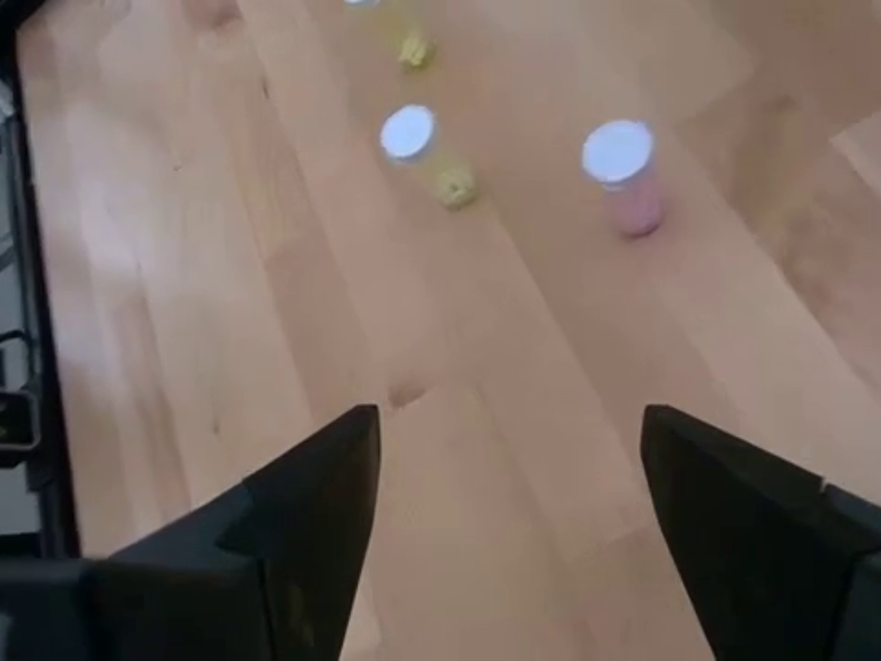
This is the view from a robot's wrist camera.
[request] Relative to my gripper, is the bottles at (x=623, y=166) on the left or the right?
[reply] Right.
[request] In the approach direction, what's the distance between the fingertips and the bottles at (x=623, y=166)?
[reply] 135 mm.
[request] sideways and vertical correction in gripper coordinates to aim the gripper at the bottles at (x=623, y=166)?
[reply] 53 mm to the right, 35 mm up.
